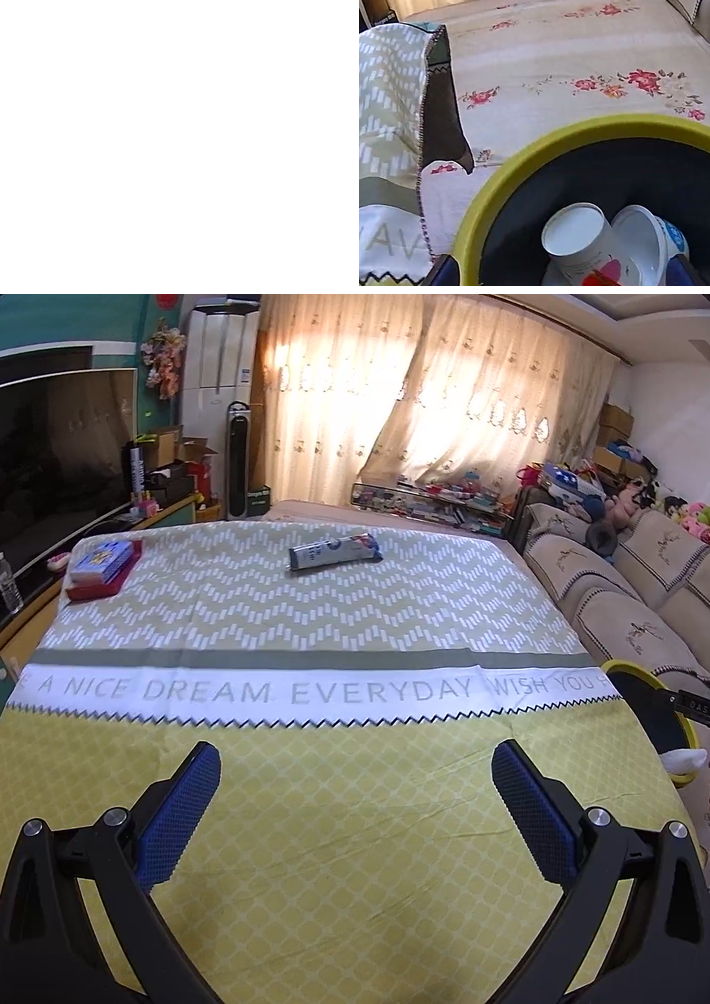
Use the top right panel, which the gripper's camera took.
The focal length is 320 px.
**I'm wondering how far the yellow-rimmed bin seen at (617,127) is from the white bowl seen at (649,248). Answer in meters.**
0.105 m.

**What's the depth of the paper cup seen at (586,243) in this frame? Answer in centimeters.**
22.6 cm.

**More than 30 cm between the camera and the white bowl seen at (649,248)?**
No.

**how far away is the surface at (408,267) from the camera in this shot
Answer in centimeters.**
14.9 cm.

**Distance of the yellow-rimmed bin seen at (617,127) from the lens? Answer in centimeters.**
24.3 cm.

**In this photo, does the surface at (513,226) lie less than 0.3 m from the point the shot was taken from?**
Yes.

